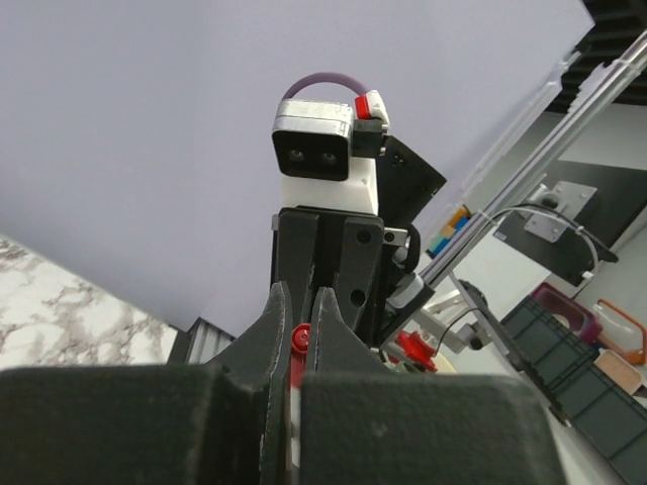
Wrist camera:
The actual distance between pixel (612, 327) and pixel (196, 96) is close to 256.2 cm.
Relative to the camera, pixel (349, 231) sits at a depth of 21.1 cm.
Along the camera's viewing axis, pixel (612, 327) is 225.6 cm out.
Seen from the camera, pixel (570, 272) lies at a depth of 63.0 cm.
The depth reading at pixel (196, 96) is 64.2 cm.
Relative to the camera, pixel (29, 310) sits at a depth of 54.4 cm.
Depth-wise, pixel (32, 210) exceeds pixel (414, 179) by 37.2 cm.
